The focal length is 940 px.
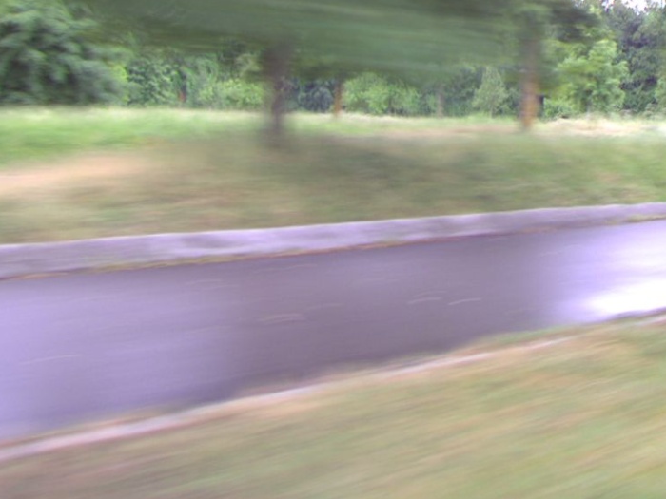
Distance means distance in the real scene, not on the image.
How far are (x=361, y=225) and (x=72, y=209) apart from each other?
289 centimetres

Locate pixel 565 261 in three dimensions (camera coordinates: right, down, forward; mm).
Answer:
(2176, 106, 8726)

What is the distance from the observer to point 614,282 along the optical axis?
25.6 feet

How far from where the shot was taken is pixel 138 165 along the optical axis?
31.6 feet

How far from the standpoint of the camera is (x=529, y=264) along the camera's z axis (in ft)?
28.2

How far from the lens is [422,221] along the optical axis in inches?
406

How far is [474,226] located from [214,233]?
3.19m

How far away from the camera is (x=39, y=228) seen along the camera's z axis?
809cm

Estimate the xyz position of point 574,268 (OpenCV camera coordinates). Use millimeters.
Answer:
(2185, 164, 8461)

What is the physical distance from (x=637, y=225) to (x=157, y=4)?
1082cm

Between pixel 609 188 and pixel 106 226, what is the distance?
24.2 ft

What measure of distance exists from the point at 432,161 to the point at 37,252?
18.3 feet

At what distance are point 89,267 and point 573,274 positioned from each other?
4.02 meters

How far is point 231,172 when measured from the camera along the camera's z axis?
32.5 ft

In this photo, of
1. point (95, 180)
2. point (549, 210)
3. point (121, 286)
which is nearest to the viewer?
point (121, 286)

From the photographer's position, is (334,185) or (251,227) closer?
(251,227)

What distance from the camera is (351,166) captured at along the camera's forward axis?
36.1ft

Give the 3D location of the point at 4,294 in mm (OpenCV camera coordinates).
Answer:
(-2303, 285, 6961)

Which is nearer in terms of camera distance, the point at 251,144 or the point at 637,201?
the point at 251,144

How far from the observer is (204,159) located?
10323mm

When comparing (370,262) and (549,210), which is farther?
(549,210)

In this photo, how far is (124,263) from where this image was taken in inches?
318

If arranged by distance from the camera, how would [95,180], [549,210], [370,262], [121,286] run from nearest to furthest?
[121,286] < [370,262] < [95,180] < [549,210]
